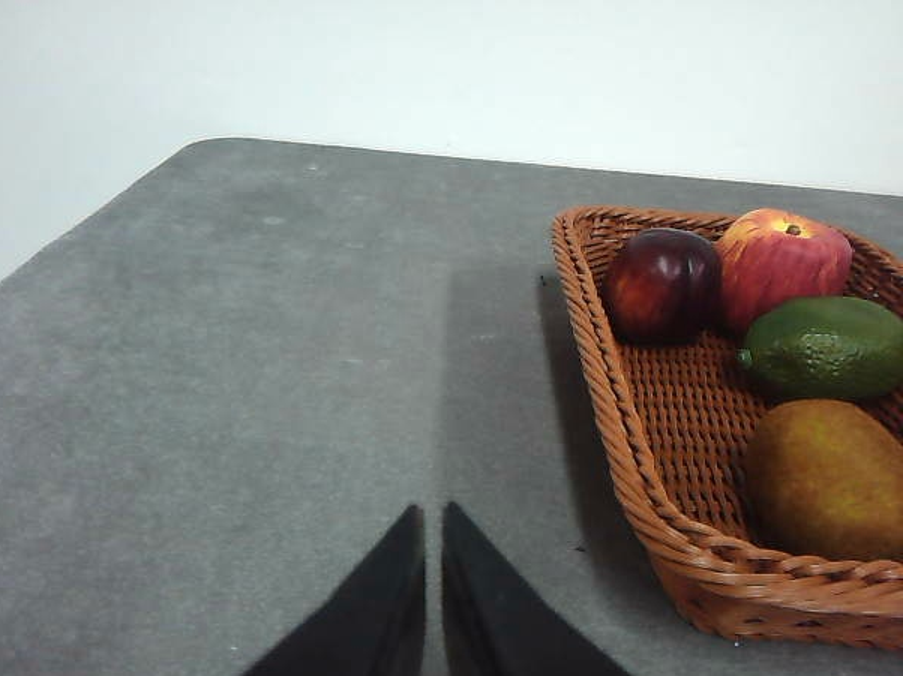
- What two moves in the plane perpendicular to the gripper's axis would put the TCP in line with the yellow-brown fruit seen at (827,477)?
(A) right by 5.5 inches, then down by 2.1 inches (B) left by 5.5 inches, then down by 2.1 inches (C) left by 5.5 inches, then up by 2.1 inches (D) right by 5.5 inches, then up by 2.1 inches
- (A) right by 5.5 inches, then down by 2.1 inches
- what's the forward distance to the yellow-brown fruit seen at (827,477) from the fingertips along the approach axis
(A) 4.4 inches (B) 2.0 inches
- (A) 4.4 inches
